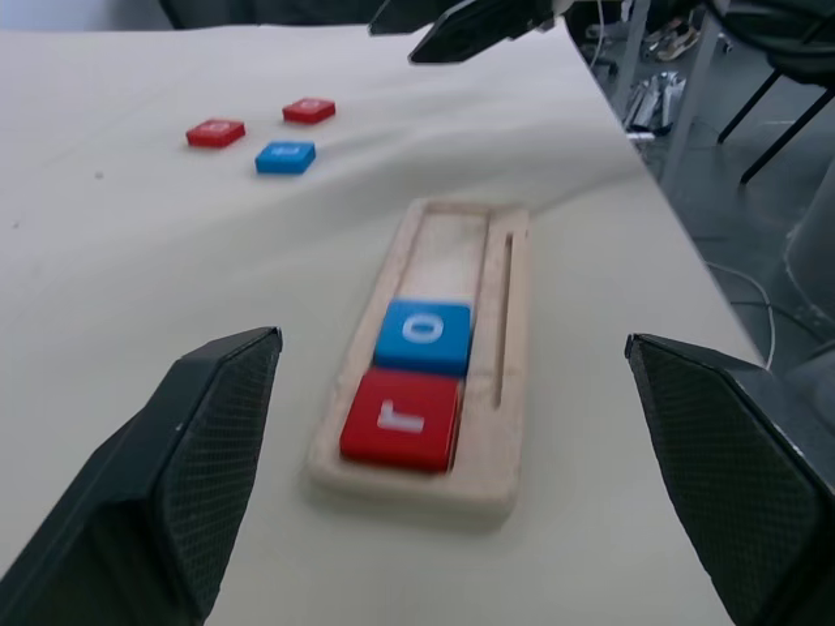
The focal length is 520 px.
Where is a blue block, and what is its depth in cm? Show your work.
Position in the image: (424, 335)
Opposite edges: (379, 332), (469, 341)
Size in pixels = √((469 − 379)² + (341 − 332)²) = 90 px
True size ≈ 3.0 cm
Depth = focal length × true size / size in pixels = 520 × 3.0 / 90 = 17.3 cm
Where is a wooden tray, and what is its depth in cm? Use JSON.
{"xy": [457, 251], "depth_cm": 22.8}
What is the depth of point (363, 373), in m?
0.166
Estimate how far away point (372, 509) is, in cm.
14.1
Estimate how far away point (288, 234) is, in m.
0.254
